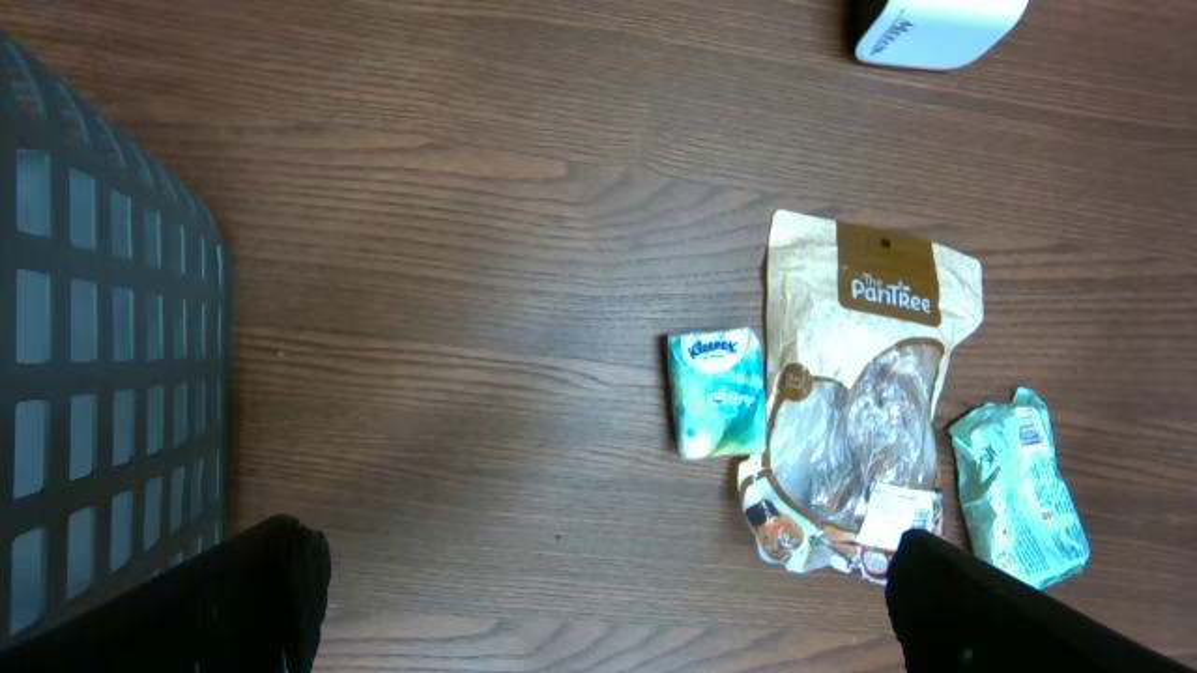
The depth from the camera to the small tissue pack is 36 cm.
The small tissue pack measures 6 cm across.
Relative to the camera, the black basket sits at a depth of 20 cm.
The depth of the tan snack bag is 38 cm.
